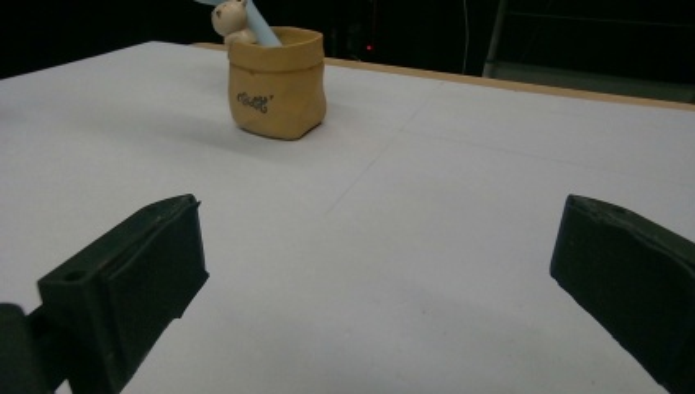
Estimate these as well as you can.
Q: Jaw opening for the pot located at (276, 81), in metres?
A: 0.078 metres
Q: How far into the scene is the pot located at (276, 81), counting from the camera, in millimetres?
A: 275 millimetres
